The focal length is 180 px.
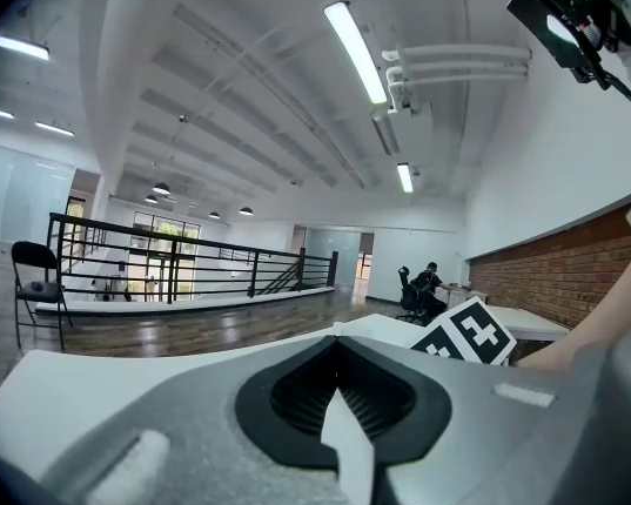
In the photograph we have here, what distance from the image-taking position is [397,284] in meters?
4.335

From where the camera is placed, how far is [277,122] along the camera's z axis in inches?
122.67

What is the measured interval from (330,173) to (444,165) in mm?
3138

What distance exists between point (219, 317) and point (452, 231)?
16.947 ft

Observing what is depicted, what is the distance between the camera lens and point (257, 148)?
13.880 feet

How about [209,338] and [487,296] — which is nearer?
[209,338]

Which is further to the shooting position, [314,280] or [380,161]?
[314,280]

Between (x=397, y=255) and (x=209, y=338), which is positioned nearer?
(x=209, y=338)

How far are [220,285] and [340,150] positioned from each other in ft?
12.025

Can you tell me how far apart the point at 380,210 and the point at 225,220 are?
5.281 m

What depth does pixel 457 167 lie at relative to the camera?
8.812 feet

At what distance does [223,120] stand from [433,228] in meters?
5.565

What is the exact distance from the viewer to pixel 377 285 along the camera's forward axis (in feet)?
15.141

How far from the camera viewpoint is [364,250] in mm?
5095

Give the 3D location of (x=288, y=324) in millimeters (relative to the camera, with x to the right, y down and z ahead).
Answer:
(-390, 1017, 2399)

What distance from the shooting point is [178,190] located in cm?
533.8

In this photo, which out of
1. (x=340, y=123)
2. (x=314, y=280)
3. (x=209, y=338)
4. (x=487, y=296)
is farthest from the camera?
(x=314, y=280)

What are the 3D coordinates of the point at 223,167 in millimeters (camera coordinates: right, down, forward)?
(-2882, -2622, 4942)

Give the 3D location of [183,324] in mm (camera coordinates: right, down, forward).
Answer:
(-1558, 844, 1778)

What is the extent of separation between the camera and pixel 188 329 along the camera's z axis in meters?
1.710

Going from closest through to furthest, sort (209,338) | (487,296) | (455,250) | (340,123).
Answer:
(209,338)
(487,296)
(340,123)
(455,250)

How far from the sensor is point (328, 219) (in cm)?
542.2

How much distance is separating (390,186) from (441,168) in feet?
5.585
